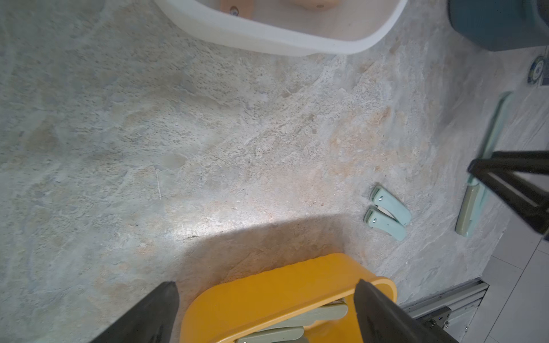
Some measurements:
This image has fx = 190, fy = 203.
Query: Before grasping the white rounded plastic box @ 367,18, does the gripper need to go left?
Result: no
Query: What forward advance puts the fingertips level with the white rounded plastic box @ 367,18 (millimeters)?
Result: 96
